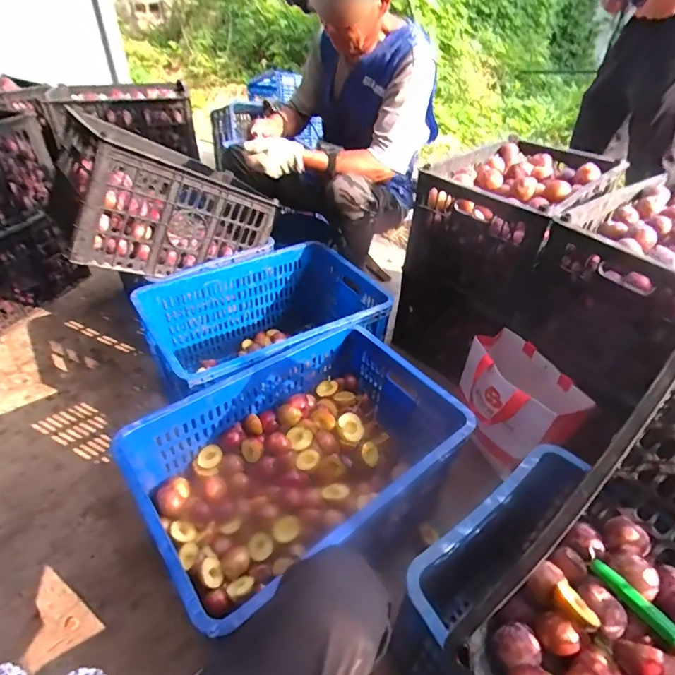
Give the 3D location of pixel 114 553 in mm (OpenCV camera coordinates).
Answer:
(-442, 428, 838)

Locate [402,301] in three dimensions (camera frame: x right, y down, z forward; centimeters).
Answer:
(19.7, -10.9, 128.8)

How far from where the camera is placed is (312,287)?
4.255ft

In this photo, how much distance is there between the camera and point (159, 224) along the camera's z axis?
1.019m

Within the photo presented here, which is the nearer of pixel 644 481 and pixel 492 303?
pixel 644 481

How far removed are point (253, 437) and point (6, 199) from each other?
1.032m

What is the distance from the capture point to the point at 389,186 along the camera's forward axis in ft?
4.403

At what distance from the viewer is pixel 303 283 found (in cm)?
129.1

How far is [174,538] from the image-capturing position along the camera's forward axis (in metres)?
0.730

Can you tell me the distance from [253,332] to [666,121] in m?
1.397

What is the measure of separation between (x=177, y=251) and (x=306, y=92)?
2.193 feet

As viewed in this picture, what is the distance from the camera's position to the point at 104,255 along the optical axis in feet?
3.191

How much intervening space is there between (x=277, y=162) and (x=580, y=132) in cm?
123.7

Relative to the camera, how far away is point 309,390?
3.231 ft

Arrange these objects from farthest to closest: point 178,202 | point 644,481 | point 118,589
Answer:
point 178,202 > point 118,589 > point 644,481

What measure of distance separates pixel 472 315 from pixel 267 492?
67.5 centimetres

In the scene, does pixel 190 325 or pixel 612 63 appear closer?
pixel 190 325

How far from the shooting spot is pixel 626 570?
552 millimetres

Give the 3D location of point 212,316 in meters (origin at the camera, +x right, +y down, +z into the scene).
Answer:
(-0.353, -0.059, 1.191)

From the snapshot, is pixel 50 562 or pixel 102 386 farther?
pixel 102 386

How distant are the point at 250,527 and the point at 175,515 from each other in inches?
5.40

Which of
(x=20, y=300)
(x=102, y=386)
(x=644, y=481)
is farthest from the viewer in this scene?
(x=20, y=300)

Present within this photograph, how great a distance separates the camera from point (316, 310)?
1.321 m
